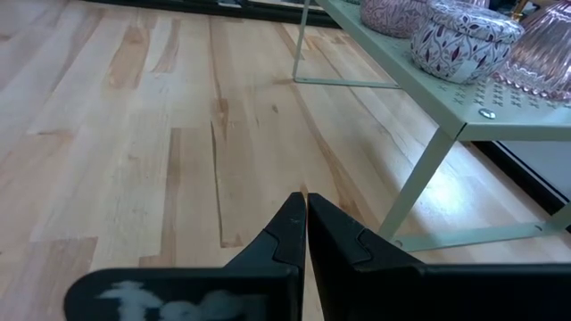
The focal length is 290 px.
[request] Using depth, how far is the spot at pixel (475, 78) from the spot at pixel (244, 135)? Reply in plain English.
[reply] Roughly 0.22 metres in a straight line.
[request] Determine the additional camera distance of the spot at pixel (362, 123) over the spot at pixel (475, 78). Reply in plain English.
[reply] The spot at pixel (362, 123) is 0.21 metres farther back.
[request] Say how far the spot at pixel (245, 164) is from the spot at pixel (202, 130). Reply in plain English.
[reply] Roughly 0.07 metres in a straight line.
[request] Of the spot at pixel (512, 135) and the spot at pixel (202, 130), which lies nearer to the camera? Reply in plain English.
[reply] The spot at pixel (512, 135) sits closer.
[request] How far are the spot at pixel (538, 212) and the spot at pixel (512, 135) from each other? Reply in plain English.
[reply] Best guess: 0.23 metres.
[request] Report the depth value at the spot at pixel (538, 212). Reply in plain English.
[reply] Its depth is about 0.33 metres.
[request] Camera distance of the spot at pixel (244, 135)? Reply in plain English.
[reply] Depth: 0.33 metres.
